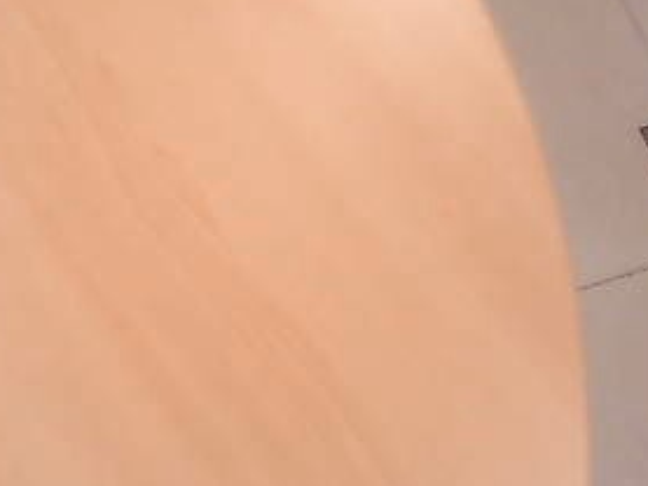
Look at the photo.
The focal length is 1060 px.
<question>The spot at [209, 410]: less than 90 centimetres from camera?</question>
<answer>yep</answer>
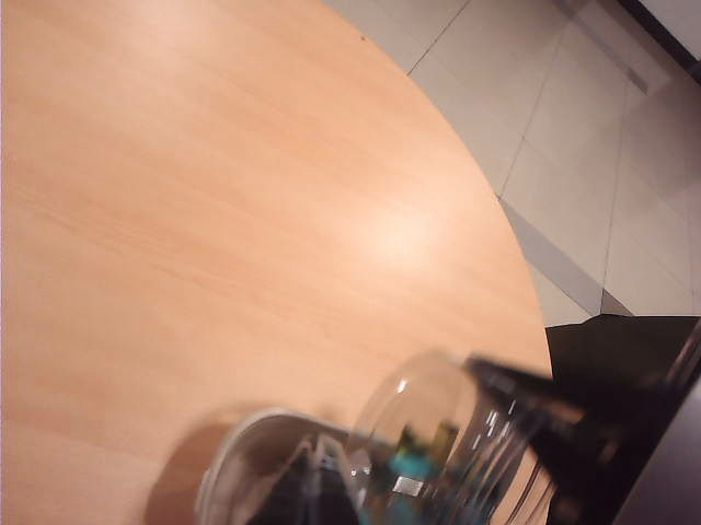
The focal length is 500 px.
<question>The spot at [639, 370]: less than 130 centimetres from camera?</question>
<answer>yep</answer>
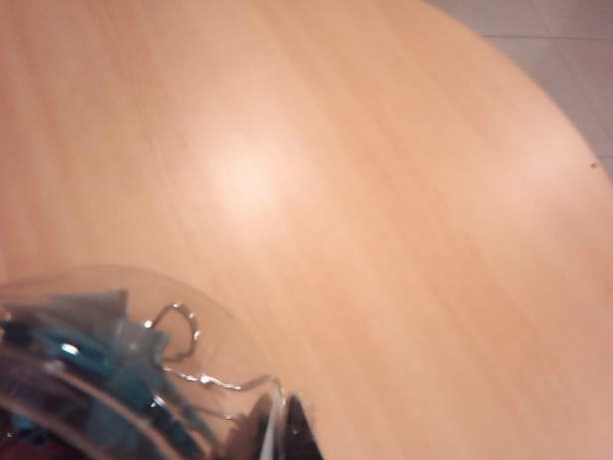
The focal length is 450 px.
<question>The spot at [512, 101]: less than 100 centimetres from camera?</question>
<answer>yep</answer>
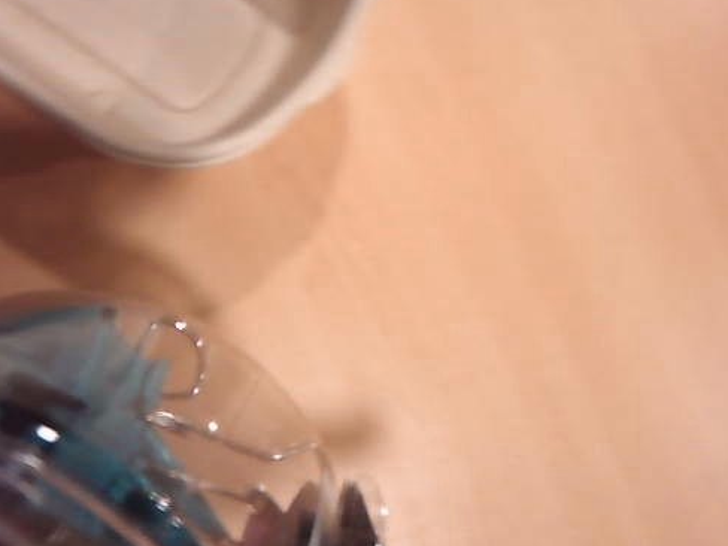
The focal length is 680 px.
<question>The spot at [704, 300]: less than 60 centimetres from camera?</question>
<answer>yep</answer>
